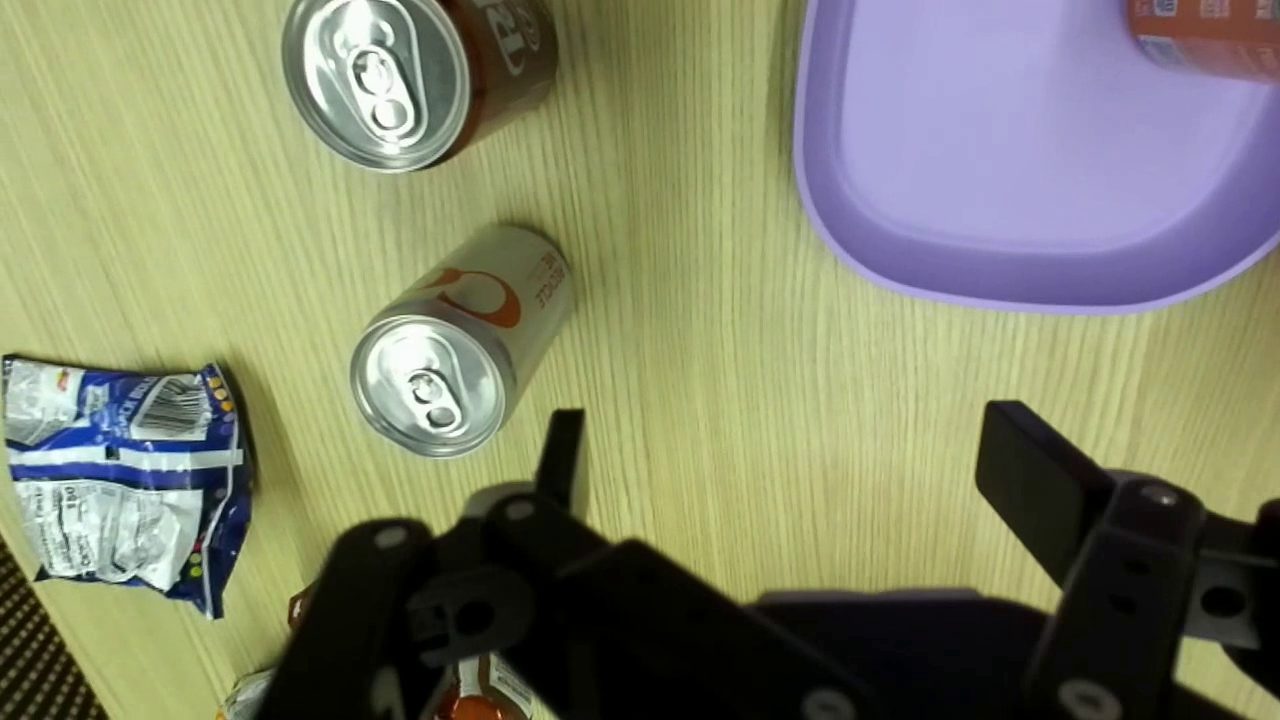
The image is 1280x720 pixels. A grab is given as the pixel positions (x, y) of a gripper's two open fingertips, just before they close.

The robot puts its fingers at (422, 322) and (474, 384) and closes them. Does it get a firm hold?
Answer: No

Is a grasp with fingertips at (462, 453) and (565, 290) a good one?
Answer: Yes

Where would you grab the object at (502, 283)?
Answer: [[369, 281], [543, 411]]

